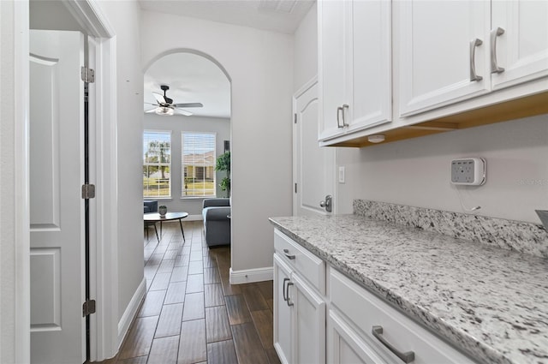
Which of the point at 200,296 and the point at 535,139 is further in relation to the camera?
the point at 200,296

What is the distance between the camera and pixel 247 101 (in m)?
2.78

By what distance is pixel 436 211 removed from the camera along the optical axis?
1.19 metres

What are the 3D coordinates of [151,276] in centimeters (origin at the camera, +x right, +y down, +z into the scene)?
(-144, 111, 298)

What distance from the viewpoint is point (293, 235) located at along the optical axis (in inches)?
48.3

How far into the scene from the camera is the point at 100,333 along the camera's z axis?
5.31 ft

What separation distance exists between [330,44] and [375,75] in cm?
51

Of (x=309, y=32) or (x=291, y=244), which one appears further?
(x=309, y=32)

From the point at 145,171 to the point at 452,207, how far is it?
702 cm

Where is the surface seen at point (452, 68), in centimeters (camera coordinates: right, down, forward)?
(60, -38, 84)

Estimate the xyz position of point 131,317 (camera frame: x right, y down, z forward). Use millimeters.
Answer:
(-1142, 1084, 2021)

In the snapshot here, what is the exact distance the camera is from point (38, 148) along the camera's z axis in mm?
1496

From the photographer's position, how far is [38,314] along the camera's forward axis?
152 cm

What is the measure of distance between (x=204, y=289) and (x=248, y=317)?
722 millimetres

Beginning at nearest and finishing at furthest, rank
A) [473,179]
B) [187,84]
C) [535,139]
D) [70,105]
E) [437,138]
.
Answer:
[535,139] → [473,179] → [437,138] → [70,105] → [187,84]

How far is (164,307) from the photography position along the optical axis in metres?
2.27

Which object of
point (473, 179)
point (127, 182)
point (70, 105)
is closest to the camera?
point (473, 179)

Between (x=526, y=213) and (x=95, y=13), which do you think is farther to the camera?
(x=95, y=13)

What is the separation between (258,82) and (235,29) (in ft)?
1.96

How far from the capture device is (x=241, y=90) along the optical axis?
2.75 meters

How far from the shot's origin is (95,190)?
1.60 meters

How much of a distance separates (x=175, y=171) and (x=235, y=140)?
4868 millimetres

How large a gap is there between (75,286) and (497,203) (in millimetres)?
2220
